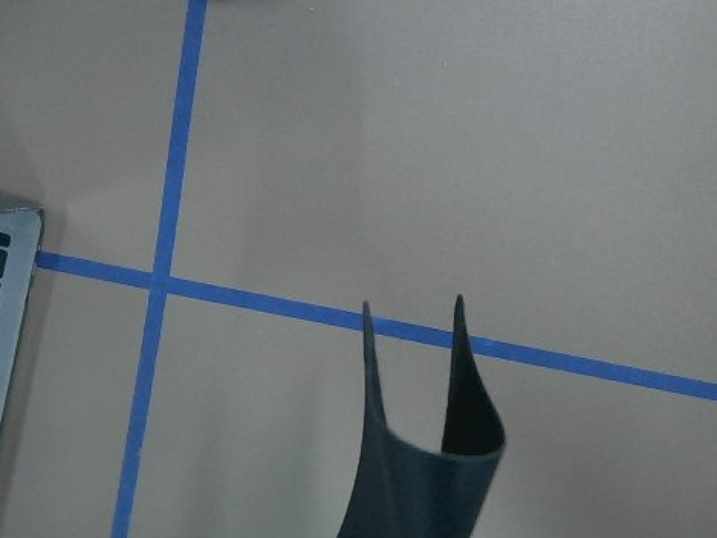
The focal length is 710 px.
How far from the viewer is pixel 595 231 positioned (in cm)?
39.5

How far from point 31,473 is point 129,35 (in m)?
0.266

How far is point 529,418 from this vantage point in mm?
412

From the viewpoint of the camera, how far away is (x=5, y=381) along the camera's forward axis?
412 millimetres

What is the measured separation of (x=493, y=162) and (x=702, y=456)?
21.3 centimetres

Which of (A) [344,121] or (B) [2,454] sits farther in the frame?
(B) [2,454]

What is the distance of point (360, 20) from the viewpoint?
38.3 centimetres

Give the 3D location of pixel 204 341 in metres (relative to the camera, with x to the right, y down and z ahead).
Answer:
(-0.090, 0.042, 0.412)

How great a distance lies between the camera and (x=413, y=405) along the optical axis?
0.414m

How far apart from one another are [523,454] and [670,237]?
15.1 cm

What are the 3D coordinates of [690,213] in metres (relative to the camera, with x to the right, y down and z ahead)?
(0.185, -0.031, 0.392)

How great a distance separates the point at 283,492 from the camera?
42.5 cm

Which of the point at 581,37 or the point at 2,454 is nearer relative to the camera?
the point at 581,37

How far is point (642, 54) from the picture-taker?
38.0 centimetres

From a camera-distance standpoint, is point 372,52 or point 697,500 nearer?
point 372,52

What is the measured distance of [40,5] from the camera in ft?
1.271

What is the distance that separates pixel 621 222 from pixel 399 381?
15.5 cm

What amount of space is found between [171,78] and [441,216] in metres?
0.167

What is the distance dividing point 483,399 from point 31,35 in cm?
35.3

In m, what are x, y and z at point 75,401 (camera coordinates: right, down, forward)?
(-0.169, 0.079, 0.421)

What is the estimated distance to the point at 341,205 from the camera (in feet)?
1.305
